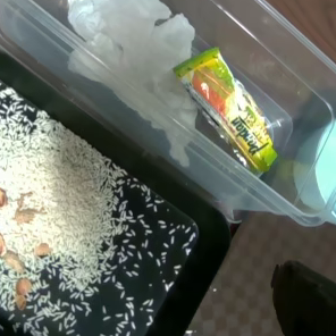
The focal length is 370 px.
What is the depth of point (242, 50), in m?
0.351
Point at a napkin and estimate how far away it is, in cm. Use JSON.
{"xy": [127, 25], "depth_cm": 33.6}
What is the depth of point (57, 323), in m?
0.305
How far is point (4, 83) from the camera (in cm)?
32.2
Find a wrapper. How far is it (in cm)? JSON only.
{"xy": [235, 111], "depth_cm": 36.5}
